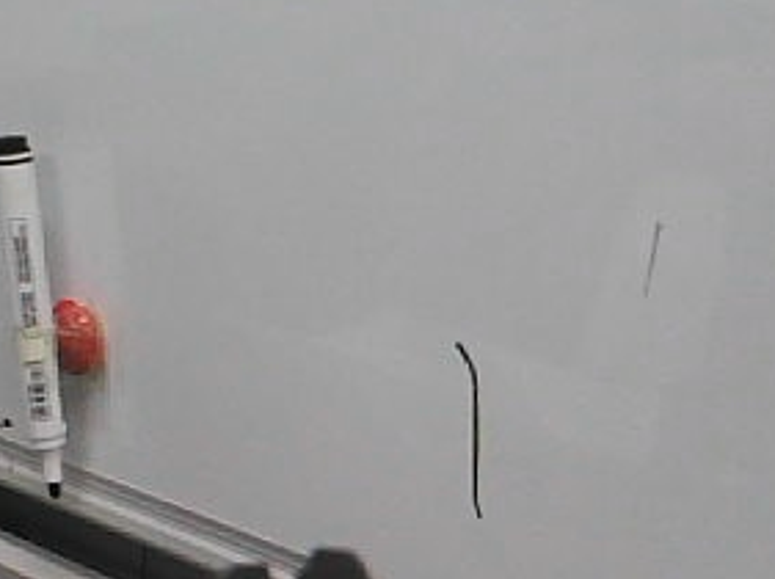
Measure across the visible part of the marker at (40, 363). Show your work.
Real size ≈ 13.6 cm
Edges: (7, 135), (60, 495)
Size in pixels = sqrt((60 - 7)^2 + (495 - 135)^2) = 364 px
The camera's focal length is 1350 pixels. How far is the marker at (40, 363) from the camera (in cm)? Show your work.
Distance = focal length * real size / size in pixels = 1350 * 13.6 / 364 = 50.4 cm
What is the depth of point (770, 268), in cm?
34.2
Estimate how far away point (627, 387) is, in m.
0.373
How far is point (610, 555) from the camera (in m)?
0.390
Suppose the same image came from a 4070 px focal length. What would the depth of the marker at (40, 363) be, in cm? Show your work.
Distance = focal length * real size / size in pixels = 4070 * 13.6 / 364 = 152.1 cm
